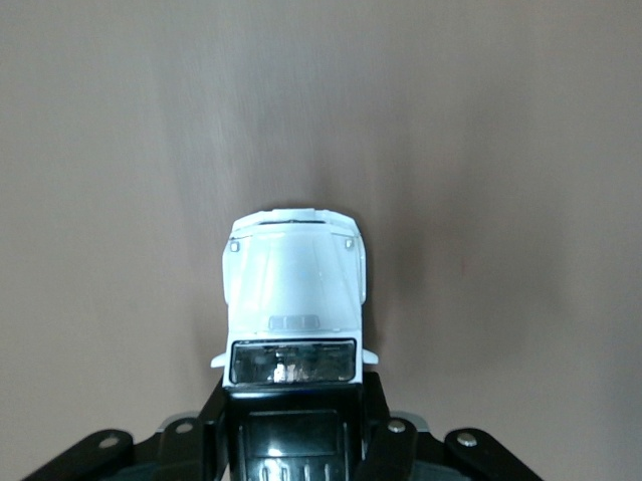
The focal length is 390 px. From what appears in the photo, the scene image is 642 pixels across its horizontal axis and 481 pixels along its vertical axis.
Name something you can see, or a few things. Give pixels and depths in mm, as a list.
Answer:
- jeep (291,300): 129 mm

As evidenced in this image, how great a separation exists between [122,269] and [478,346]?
6.00 inches

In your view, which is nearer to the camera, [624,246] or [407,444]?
[407,444]

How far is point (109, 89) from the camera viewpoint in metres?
0.150

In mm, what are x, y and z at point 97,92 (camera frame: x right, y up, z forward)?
(-86, 57, 150)

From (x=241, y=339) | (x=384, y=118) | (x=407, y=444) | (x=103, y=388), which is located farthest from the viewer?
(x=103, y=388)

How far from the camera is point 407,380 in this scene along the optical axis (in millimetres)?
166

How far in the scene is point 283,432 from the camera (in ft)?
0.390

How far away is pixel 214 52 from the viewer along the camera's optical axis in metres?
0.147

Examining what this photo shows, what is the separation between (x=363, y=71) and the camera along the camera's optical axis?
0.147m

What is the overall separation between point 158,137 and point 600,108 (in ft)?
0.558

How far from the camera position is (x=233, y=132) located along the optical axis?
0.151 metres

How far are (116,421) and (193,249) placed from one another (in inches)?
3.44

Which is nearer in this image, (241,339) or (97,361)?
(241,339)

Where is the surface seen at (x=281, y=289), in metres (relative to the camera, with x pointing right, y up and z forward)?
(-0.013, -0.016, 0.130)

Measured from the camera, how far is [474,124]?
14.8 centimetres

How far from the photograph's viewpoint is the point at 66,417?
6.78 inches

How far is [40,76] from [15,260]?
75 millimetres
